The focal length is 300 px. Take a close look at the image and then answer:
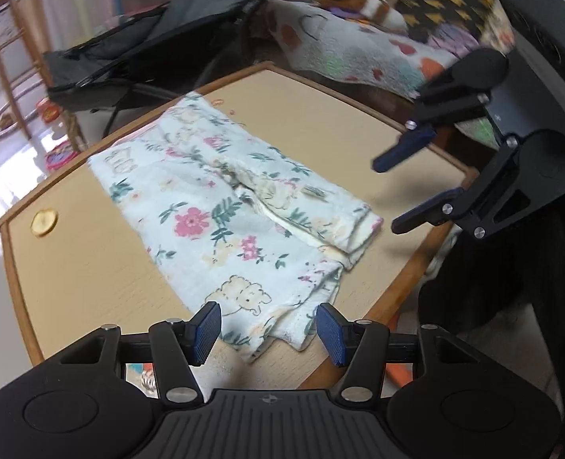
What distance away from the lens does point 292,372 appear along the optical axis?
192 millimetres

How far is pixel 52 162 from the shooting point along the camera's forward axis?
900 mm

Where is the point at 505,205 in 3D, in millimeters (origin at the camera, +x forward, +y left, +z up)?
(139, -132, 15)

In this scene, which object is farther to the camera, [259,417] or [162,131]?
[162,131]

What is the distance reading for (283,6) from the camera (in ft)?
3.135

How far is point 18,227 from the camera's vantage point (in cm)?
26.1

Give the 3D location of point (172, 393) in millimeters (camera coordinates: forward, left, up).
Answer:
(58, 25, -38)

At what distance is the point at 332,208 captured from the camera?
0.810 feet

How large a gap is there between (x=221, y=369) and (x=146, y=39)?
3.802 feet

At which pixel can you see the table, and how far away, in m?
(84, 265), 0.238 m

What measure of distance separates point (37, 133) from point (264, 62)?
160.3 centimetres

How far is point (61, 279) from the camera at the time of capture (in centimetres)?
22.6

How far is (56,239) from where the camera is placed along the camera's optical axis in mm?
253

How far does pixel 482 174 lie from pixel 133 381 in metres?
0.279

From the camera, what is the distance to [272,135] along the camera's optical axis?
347 millimetres

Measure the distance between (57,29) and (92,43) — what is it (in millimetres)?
978

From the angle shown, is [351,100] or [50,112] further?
[50,112]

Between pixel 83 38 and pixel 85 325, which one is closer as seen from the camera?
pixel 85 325
